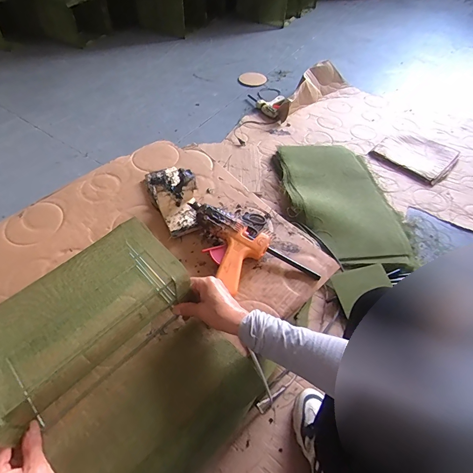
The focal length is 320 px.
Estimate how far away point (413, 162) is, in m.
1.375
